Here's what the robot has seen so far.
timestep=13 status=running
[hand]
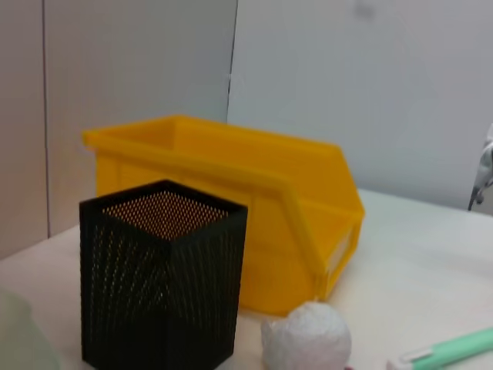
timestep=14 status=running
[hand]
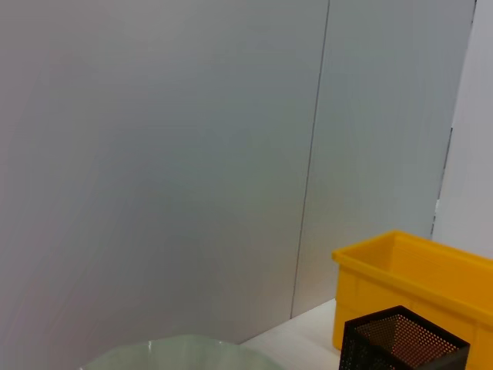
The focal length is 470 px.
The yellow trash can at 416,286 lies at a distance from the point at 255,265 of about 17.1 cm.
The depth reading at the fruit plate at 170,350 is 44.0 cm.
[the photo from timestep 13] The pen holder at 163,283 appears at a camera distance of 27.0 cm.
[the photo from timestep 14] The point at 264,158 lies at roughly 50.1 cm from the camera.
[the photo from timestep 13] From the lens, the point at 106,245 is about 28.9 cm away.
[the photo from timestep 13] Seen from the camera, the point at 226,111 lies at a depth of 79.3 cm.
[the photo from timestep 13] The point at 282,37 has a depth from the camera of 73.5 cm.
